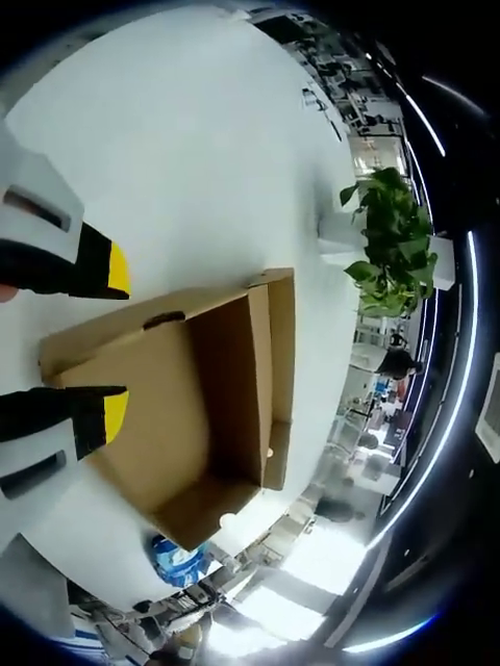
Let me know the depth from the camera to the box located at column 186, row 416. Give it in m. 0.266 m
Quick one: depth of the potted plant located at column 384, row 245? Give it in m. 0.308 m
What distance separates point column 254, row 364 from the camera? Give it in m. 0.208 m
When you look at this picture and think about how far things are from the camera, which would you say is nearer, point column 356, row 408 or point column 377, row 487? point column 356, row 408
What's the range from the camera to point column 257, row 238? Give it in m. 0.298 m
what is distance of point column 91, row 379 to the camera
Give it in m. 0.170 m
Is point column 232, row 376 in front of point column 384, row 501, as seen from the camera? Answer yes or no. yes
